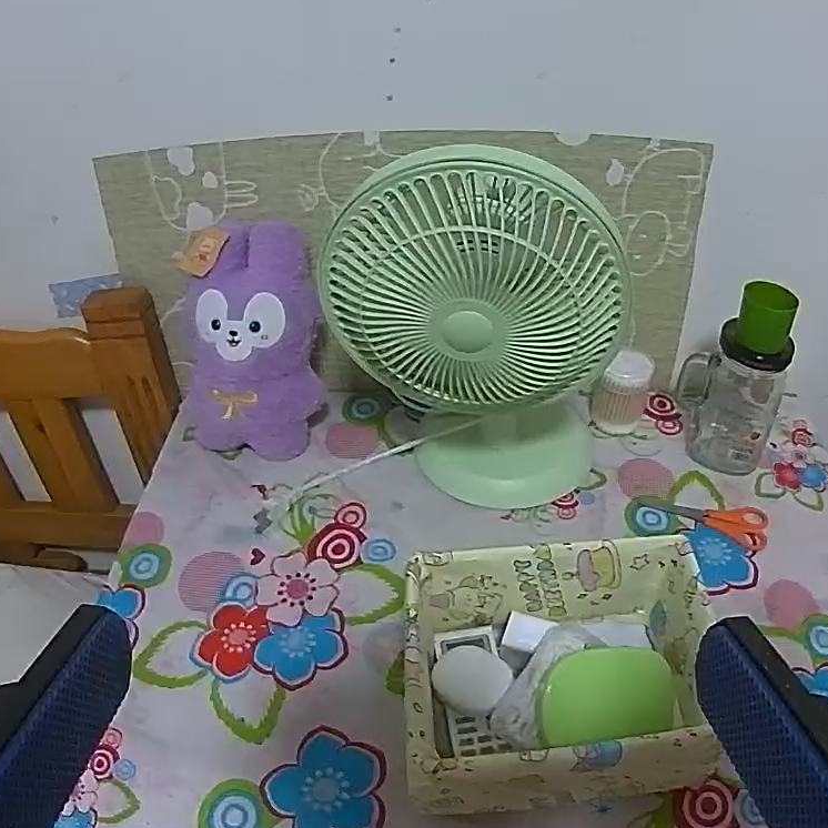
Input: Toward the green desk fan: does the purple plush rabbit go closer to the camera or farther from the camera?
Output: closer
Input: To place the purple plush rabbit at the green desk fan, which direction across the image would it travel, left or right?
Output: right
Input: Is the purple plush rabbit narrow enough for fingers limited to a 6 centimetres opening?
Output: no
